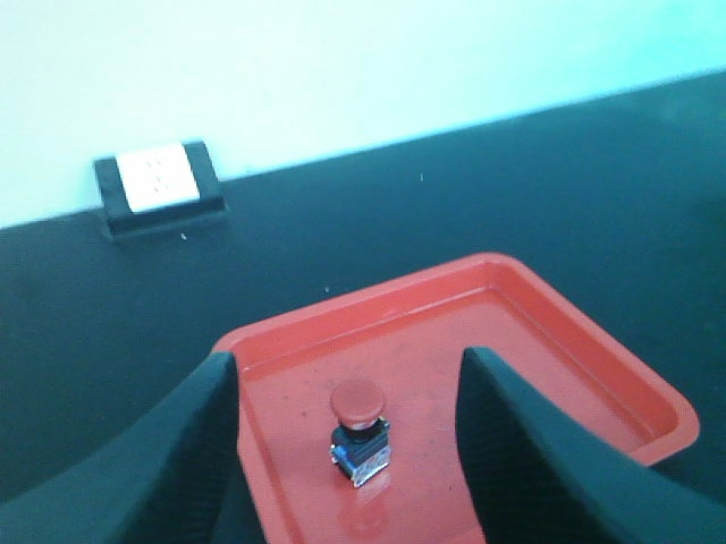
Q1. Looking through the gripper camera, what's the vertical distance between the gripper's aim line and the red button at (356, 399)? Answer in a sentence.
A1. From the hand camera's perspective, the red button at (356, 399) is offset from the gripper centerline by 17.0 cm down.

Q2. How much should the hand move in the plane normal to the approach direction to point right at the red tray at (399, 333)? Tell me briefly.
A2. Move 5.4 cm right and 21.1 cm down.

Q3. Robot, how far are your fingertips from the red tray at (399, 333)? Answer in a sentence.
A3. The red tray at (399, 333) sits 43.6 cm from the gripper's fingertips.

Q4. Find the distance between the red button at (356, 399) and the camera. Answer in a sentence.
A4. Judging by eye, the red button at (356, 399) is 38.9 cm from the camera.

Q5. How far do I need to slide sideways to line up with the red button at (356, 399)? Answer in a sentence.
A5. Compared with the fingertips, the red button at (356, 399) sits off to the side by 0.7 cm right.

